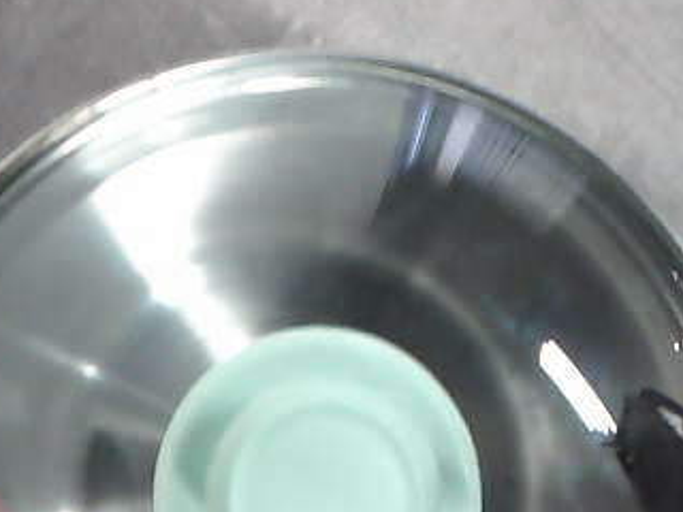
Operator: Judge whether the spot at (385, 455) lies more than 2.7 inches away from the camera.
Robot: Yep
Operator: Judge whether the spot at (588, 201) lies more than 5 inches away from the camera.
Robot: Yep
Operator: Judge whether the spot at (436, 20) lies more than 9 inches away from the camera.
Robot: Yep
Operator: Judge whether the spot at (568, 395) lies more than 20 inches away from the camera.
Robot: Nope
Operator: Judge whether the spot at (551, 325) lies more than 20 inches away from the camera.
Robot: Nope
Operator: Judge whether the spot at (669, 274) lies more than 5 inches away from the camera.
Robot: Yep
